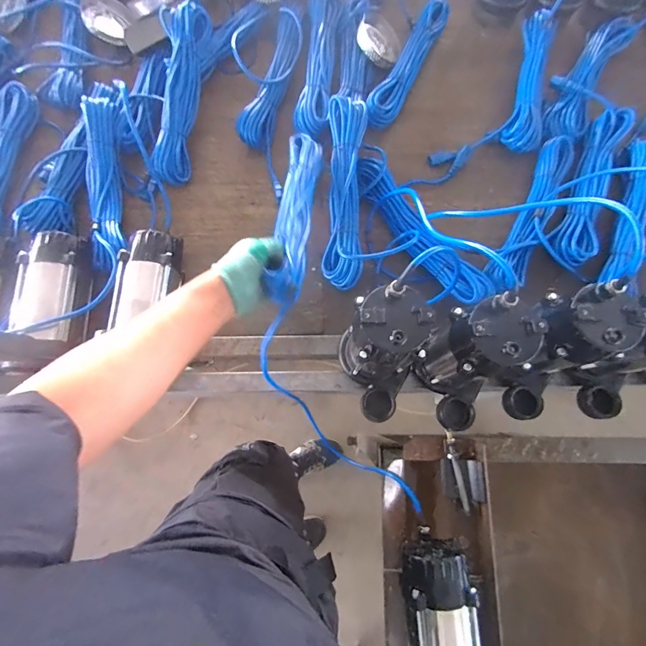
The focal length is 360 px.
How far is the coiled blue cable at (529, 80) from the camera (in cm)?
76.1
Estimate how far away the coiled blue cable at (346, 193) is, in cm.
67.7
